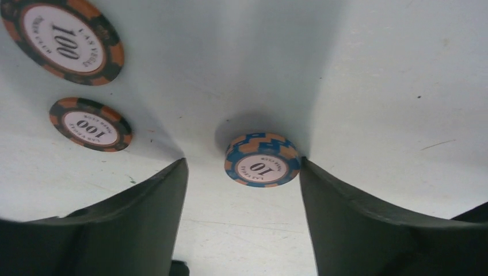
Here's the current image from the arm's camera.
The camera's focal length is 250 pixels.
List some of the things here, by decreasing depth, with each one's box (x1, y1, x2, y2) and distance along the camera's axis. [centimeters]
- black orange poker chip: [49, 97, 133, 152], 12.7 cm
- blue poker chip: [224, 133, 300, 187], 12.7 cm
- black orange poker chip: [0, 0, 124, 86], 9.2 cm

